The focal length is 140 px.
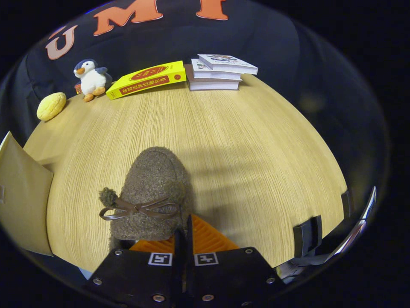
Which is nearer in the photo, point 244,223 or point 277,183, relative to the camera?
point 244,223

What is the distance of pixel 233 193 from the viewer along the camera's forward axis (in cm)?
19.7

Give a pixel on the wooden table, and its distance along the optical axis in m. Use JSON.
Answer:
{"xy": [247, 141], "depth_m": 0.267}

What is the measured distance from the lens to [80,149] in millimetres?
231

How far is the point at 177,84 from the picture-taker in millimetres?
400

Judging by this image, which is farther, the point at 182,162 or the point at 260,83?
the point at 260,83

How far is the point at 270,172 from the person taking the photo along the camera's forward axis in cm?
22.5

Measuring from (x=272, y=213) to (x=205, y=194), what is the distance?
11.0 cm

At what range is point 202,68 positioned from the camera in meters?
0.35

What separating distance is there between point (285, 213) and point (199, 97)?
35.8 cm

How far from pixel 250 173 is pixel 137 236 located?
19.2 centimetres

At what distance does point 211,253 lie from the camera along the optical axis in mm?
67

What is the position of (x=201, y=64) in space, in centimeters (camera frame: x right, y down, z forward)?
(0.2, -36.2, 40.0)

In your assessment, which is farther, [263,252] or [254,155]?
[254,155]

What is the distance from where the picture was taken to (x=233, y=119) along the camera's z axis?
11.96 inches

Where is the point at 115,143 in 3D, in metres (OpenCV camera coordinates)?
(-0.182, -0.028, 0.245)

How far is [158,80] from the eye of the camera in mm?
342

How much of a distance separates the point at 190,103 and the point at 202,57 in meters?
0.28
